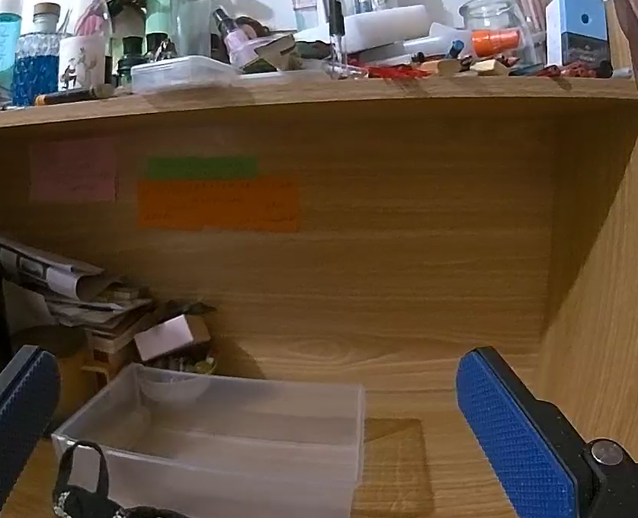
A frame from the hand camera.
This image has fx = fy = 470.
Q1. Checking: how far is the spot at pixel [565, 295] from my camera right now, in centimeters?
A1. 48.3 cm

Q2. Please estimate how far the spot at pixel [568, 292] lies from the spot at pixel [80, 257]. (Unit: centimeters)
A2. 61.8 cm

Q3. closest to cam between the spot at pixel [451, 382] and the spot at pixel [589, 407]?
A3. the spot at pixel [589, 407]

Q4. Now find how far the spot at pixel [565, 295] is from the spot at pixel [589, 407]. (Unit: centimeters)
A4. 13.7 cm

Q5. Let me know the depth of the spot at pixel [568, 292]. (Unit: centimeters)
A5. 47.6 cm

Q6. From where this photo was taken, how far away is the spot at pixel [400, 122], in centimeters?
A6. 51.8 cm

Q7. What's the range from the camera to the spot at pixel [116, 324], in centimeters?
A7. 49.6 cm

Q8. Estimate the camera's range to the spot at pixel [80, 257]. (Unit: centimeters)
A8. 58.8 cm

